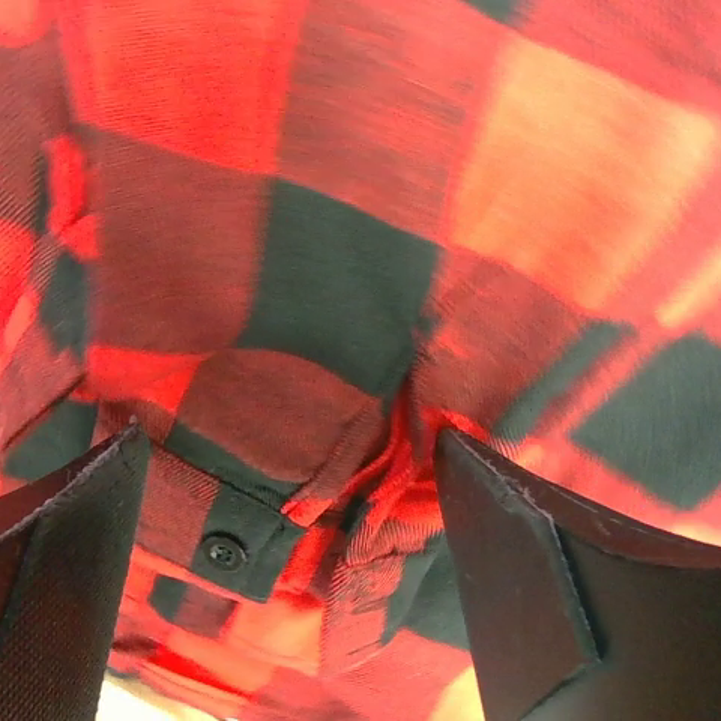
[request] Sweeping sideways from the photo's centre, which direction gets you to the edge without ever passing the button located at 224,552, left or right?
[reply] right
[request] If the left and right halves of the photo were swapped, would the button located at 224,552 end up in the right half?
[reply] yes
